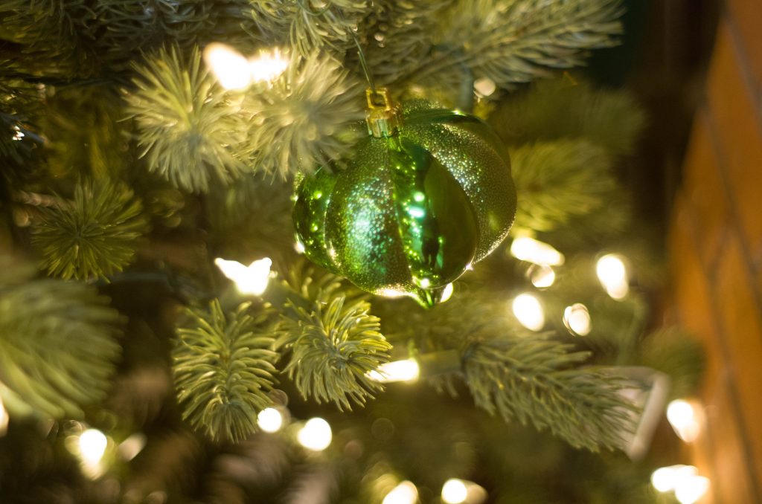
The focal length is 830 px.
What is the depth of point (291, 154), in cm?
28.7
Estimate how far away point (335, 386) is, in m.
0.30
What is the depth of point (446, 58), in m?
0.37
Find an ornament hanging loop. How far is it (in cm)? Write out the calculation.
Location: (382, 114)
Endpoints: (376, 88), (387, 136)
Apparent size = √((387 − 376)² + (136 − 88)²) = 49 px
Physical size ≈ 1.7 cm
Distance = focal length × physical size / apparent size = 830 × 1.7 / 49 = 28.8 cm
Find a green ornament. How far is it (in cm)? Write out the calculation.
Location: (409, 201)
Endpoints: (309, 256), (505, 149)
Apparent size = √((505 − 309)² + (256 − 149)²) = 223 px
Physical size ≈ 7.8 cm
Distance = focal length × physical size / apparent size = 830 × 7.8 / 223 = 29.0 cm
